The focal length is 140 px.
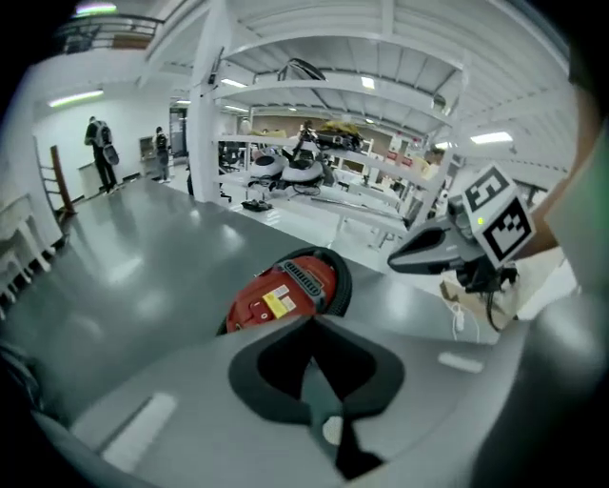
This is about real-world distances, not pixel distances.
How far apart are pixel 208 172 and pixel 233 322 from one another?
1647 millimetres

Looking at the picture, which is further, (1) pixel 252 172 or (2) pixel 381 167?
(1) pixel 252 172

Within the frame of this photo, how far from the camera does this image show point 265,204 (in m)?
1.756

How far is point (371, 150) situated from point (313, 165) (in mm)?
4967

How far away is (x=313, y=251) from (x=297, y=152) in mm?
767

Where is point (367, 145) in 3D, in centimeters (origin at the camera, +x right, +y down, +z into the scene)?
(219.2, -359.5, 444.2)

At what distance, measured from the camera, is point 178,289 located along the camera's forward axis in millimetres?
613

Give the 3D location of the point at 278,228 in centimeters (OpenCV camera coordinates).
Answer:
(-30.4, -15.4, 144.9)

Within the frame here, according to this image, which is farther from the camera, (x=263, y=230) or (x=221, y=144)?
(x=221, y=144)

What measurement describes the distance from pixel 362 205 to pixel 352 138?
18.58 inches

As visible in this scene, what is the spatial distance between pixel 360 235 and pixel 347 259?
763 mm

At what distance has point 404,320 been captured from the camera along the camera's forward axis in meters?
0.730

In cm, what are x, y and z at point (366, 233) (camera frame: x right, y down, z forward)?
(81.2, -14.2, 189.6)

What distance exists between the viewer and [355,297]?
82.7 centimetres

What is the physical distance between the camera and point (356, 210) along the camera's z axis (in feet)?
3.317

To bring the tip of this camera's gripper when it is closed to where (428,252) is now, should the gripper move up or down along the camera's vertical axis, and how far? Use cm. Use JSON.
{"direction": "up", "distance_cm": 4.2}

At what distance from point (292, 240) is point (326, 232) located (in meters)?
0.570

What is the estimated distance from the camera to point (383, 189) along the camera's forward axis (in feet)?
5.165

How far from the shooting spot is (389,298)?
2.820 ft

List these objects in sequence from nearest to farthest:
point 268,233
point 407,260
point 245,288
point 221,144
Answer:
point 407,260 → point 245,288 → point 268,233 → point 221,144

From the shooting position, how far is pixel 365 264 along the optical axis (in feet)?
4.046

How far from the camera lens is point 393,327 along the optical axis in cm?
68.8

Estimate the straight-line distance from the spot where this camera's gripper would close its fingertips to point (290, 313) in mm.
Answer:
188

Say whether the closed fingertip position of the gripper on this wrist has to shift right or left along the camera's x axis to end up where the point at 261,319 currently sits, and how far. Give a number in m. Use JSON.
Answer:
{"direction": "left", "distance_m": 0.096}

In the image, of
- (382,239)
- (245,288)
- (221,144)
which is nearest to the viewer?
(245,288)

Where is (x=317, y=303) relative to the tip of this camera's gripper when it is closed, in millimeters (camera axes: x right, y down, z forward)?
(10, 61, 151)

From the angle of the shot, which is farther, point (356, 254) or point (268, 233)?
point (356, 254)
